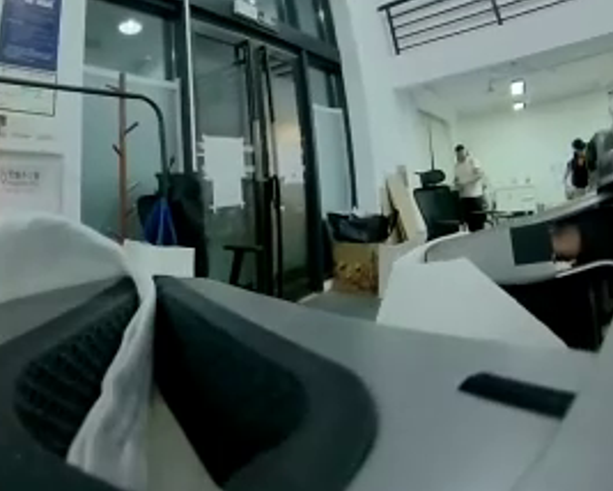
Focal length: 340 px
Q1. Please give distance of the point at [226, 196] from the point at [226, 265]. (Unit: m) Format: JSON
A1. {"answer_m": 0.54}

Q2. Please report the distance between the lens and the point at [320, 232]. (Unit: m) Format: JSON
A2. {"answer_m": 3.84}

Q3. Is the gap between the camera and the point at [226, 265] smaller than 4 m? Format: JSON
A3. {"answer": true}

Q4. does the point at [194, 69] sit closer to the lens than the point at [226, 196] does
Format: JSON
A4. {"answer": true}

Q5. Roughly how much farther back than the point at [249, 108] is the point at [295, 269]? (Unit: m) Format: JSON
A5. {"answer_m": 0.76}

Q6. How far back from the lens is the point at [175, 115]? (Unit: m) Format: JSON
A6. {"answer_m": 2.20}

